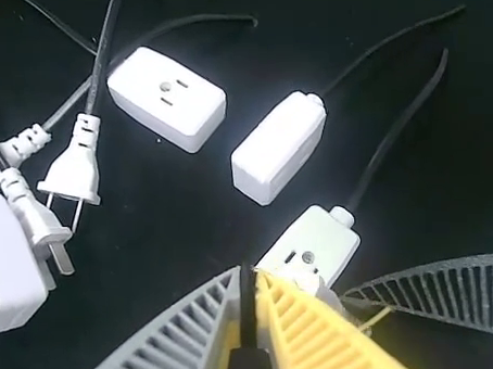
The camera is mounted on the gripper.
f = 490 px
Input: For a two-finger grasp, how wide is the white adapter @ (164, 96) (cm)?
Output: 3.2 centimetres.
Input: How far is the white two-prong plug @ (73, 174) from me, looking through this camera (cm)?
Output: 20.9 centimetres.
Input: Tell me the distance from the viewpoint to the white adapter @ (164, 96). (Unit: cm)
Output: 22.3 centimetres.
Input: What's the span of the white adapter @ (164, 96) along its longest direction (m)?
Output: 0.051 metres.
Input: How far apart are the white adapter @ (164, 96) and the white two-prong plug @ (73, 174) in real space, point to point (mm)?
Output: 52 millimetres.
